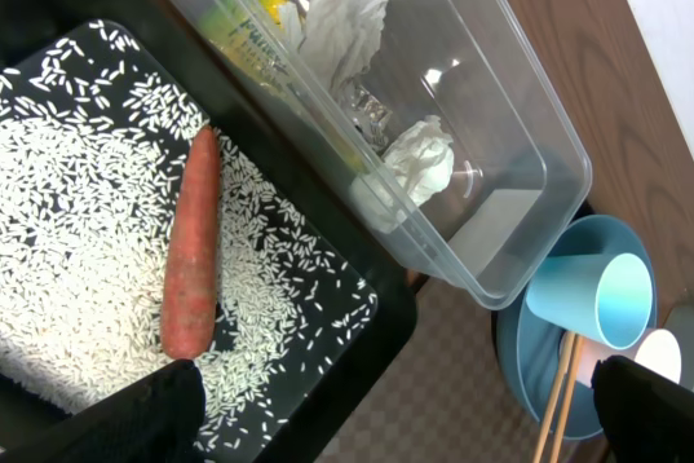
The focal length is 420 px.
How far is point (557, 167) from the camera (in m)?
0.30
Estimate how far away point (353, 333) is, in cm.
30.7
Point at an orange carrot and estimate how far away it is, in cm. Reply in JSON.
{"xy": [190, 294], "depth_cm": 22.6}
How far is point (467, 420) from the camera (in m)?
0.37
